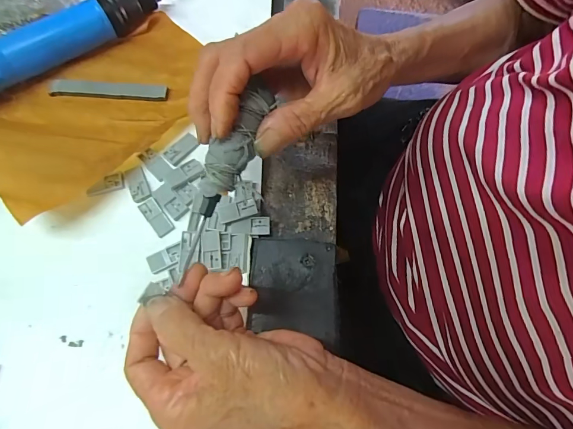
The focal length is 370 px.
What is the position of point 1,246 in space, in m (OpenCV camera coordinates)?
(-0.197, 0.022, 0.254)

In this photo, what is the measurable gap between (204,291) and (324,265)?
3.35 inches

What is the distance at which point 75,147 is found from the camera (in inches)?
10.98

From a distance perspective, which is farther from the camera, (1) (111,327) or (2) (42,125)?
(2) (42,125)

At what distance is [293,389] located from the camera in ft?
0.512

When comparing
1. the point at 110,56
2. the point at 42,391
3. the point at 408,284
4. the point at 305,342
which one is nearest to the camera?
the point at 305,342

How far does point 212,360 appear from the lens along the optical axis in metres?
0.160

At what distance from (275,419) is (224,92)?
148 millimetres

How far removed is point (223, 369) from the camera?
0.159m

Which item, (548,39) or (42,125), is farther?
(42,125)

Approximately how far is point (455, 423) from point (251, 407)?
0.110m

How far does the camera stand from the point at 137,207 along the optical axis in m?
0.264

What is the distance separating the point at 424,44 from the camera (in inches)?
9.49

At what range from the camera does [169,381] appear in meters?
0.179

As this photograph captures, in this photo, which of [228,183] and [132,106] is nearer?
[228,183]

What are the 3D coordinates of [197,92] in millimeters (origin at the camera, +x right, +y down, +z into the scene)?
(-47, -64, 192)

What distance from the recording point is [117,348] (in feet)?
0.768

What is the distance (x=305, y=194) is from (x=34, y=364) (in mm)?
211

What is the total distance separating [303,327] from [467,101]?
195 mm

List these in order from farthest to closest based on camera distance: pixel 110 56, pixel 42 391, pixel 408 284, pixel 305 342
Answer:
pixel 110 56
pixel 408 284
pixel 42 391
pixel 305 342

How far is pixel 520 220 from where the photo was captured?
0.207 meters

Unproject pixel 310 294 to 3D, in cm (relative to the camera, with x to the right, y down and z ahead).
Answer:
(1.6, 5.3, 24.2)

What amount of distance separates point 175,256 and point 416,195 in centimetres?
18.2
